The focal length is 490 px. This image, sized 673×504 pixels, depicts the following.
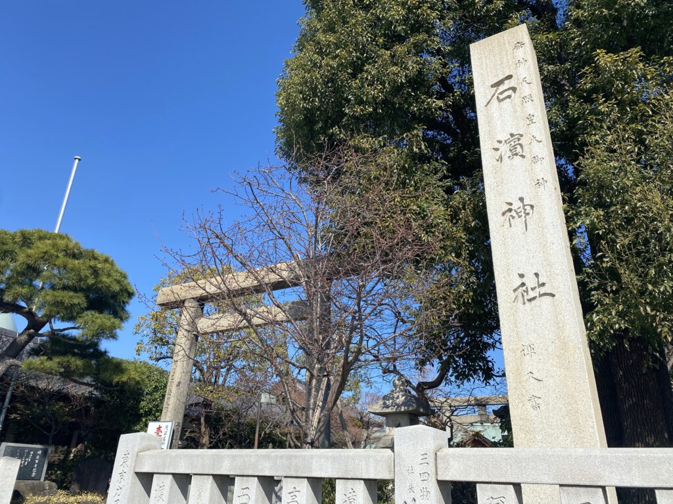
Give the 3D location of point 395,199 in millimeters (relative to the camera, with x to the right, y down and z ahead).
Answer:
(836, -743, 6973)

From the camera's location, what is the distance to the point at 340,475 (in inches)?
108

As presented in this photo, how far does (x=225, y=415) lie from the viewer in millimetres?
12523

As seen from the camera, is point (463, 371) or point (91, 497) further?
point (91, 497)

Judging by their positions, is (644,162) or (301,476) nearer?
(301,476)

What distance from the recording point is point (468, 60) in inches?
325

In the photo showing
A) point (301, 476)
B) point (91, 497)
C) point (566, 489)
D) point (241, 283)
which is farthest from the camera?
point (91, 497)

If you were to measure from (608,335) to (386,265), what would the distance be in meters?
2.58

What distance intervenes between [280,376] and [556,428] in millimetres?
2809

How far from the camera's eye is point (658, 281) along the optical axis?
4938mm

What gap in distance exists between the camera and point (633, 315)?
509 cm

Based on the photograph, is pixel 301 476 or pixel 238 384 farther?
pixel 238 384

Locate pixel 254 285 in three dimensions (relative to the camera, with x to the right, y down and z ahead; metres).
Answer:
(-1.09, 0.45, 6.48)

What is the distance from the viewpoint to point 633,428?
6086 millimetres

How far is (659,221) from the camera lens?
5016mm

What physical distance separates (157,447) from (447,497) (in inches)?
93.9

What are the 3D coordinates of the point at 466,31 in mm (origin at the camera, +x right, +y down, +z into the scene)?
(2227, -3776, 8375)

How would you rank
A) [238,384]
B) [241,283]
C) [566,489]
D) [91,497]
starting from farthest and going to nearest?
1. [91,497]
2. [238,384]
3. [241,283]
4. [566,489]

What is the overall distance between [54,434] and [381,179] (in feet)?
34.9

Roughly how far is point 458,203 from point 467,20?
348cm

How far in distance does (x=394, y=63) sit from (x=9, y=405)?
10.6m

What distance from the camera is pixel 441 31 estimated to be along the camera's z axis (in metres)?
8.24

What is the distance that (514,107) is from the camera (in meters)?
5.96
